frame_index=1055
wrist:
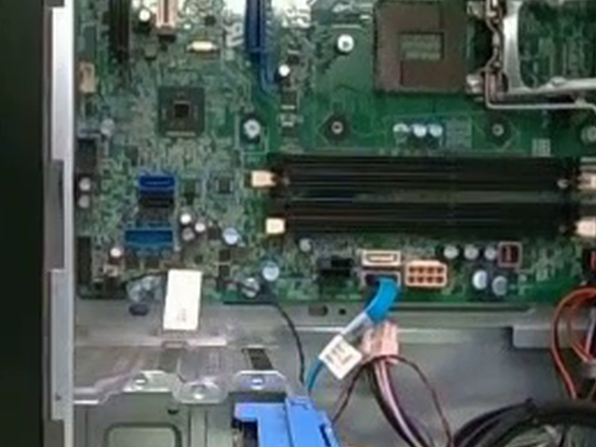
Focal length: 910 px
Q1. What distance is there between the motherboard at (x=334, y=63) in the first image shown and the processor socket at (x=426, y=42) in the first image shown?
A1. I'd say 4 cm.

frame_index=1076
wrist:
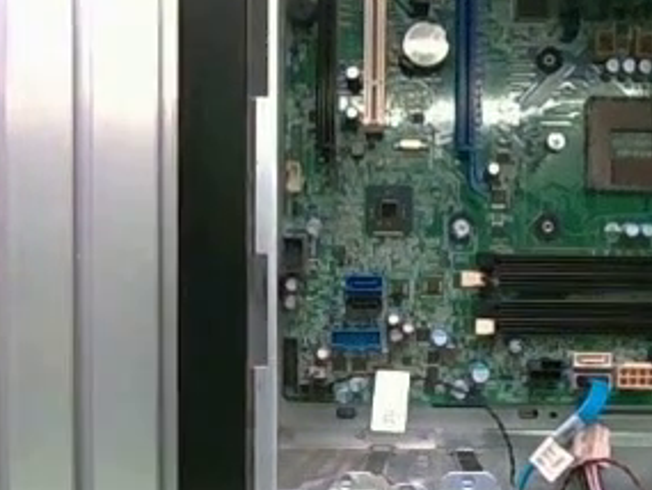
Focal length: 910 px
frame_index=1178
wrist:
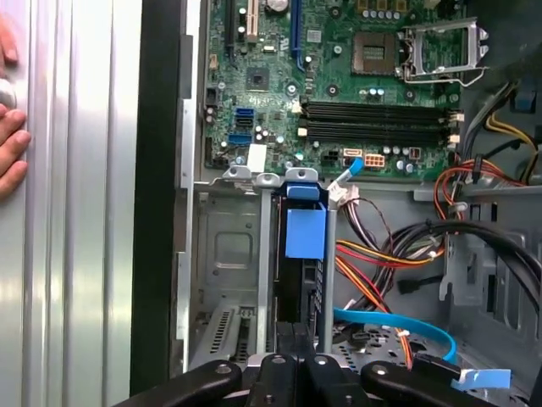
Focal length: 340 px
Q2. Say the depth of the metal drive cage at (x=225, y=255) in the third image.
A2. I'd estimate 34 cm.

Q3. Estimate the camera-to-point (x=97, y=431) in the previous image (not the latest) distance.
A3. Maybe 43 cm.

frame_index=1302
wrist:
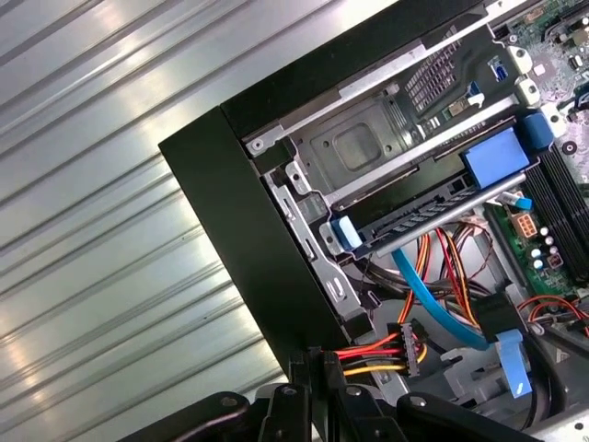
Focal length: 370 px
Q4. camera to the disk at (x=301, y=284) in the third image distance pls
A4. I'd estimate 19 cm.

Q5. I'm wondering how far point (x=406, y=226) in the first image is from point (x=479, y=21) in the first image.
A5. Roughly 10 cm.

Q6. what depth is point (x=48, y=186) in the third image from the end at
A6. About 45 cm.

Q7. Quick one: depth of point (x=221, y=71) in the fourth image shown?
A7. About 35 cm.

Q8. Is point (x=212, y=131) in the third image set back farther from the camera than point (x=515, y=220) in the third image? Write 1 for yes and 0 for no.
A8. 1

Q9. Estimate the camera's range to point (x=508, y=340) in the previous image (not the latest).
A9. Approximately 25 cm.

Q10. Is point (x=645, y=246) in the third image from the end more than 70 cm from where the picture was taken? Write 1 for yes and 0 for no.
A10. 0

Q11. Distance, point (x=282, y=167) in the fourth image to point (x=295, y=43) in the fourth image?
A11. Roughly 21 cm in a straight line.

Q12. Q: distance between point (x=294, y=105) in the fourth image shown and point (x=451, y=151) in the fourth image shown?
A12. Approximately 8 cm.

